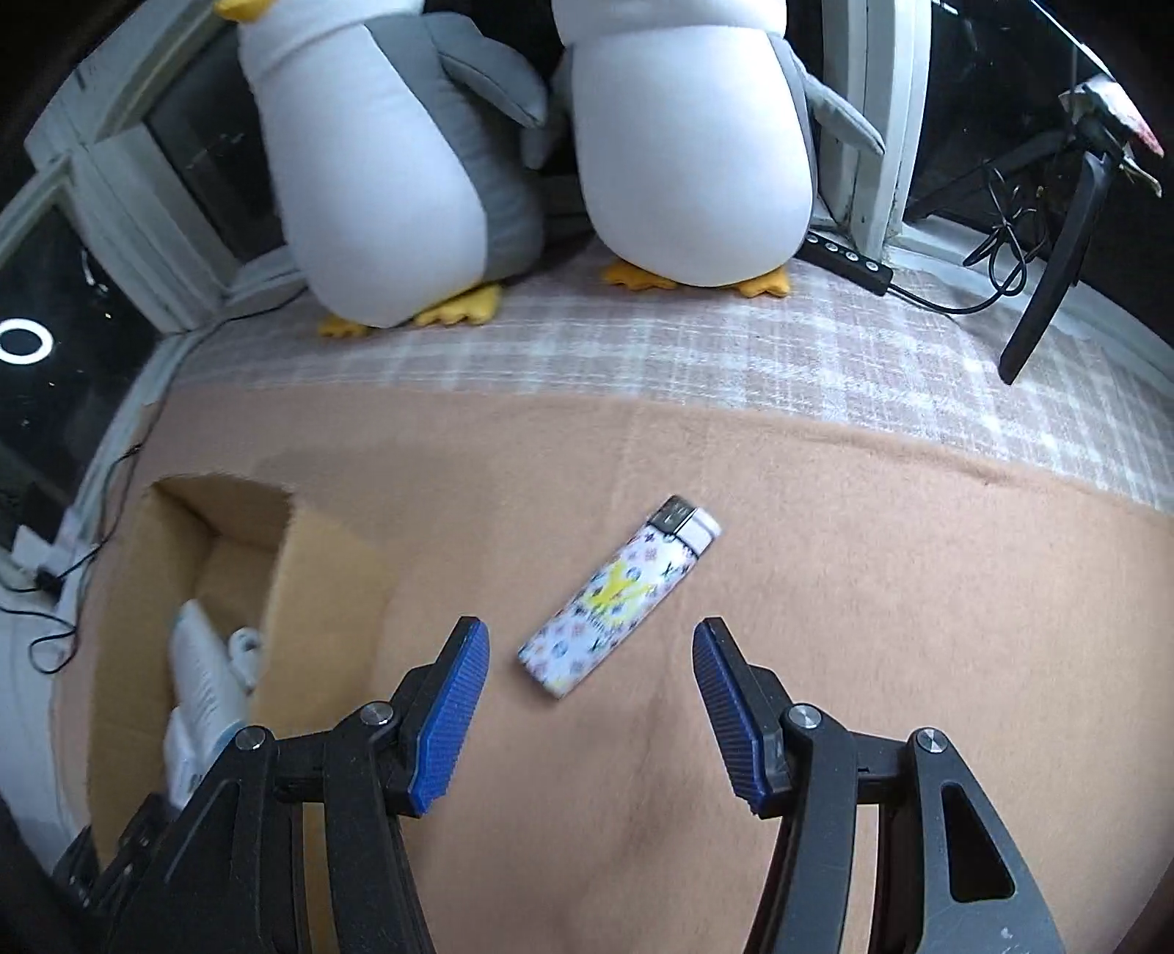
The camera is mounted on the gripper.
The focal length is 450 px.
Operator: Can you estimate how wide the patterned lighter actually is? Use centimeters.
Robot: The patterned lighter: about 2.3 centimetres.
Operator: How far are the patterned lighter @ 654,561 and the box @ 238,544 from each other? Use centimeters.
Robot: About 22.9 centimetres apart.
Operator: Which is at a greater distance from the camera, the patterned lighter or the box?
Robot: the box
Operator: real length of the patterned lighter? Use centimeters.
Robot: Estimated 8.3 centimetres.
